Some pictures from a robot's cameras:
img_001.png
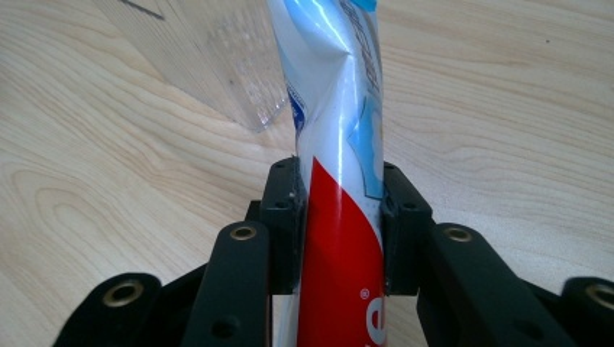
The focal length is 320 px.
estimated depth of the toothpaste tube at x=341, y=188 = 7.7 cm
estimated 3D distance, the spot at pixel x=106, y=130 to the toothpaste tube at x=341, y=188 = 21.4 cm
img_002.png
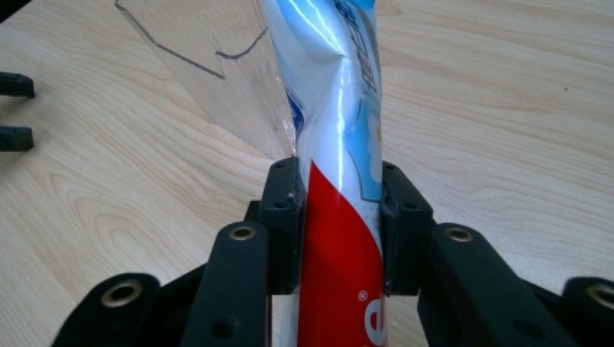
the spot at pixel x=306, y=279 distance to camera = 7.8 cm
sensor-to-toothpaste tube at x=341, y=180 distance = 7.7 cm
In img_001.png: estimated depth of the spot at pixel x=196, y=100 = 22.2 cm
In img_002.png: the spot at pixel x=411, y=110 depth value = 22.8 cm
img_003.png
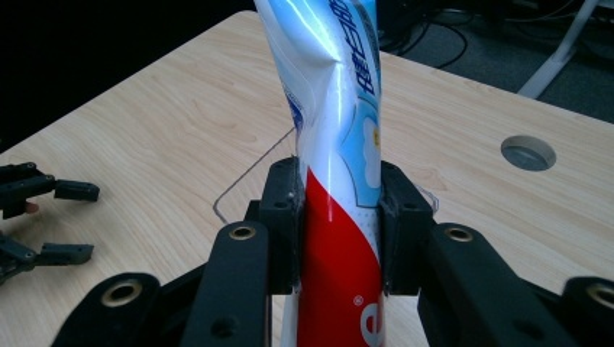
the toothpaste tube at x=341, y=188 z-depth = 8.0 cm
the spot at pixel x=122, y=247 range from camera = 31.7 cm
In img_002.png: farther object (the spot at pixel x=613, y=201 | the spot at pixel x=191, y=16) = The spot at pixel x=191, y=16
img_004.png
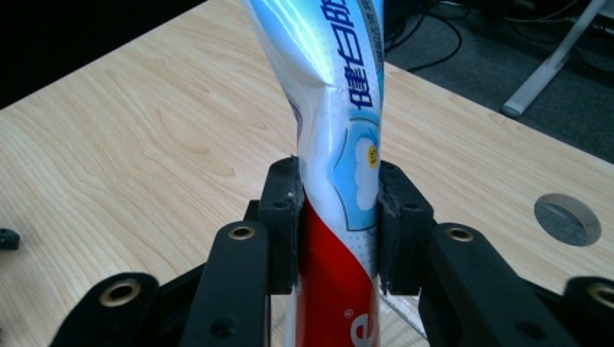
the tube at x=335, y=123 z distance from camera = 8.1 cm
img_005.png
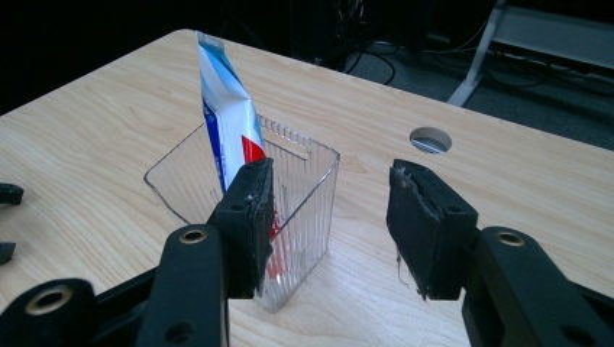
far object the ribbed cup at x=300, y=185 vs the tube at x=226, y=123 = The ribbed cup
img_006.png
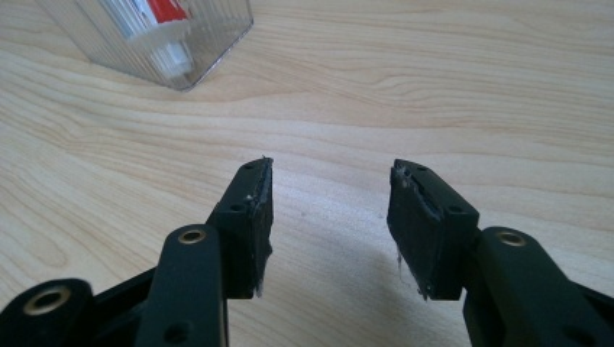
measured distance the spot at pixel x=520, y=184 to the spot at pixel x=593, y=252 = 3.4 cm
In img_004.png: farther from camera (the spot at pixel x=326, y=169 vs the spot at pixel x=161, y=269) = The spot at pixel x=161, y=269
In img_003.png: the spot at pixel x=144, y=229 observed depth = 32.7 cm
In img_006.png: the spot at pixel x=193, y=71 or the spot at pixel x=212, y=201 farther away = The spot at pixel x=193, y=71
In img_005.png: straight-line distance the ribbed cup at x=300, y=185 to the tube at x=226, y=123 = 7.8 cm
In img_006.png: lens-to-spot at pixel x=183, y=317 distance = 4.9 cm
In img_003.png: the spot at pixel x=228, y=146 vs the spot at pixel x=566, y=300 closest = The spot at pixel x=566, y=300
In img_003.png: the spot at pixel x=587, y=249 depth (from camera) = 25.7 cm
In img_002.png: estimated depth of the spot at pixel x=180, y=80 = 21.6 cm
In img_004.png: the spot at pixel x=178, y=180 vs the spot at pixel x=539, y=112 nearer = The spot at pixel x=178, y=180
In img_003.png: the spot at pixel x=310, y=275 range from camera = 8.0 cm
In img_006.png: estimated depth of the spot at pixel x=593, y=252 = 11.8 cm
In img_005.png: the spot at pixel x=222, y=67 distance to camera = 20.8 cm
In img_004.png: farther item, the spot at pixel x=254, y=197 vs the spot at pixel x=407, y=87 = The spot at pixel x=407, y=87
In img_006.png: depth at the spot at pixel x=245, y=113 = 17.8 cm
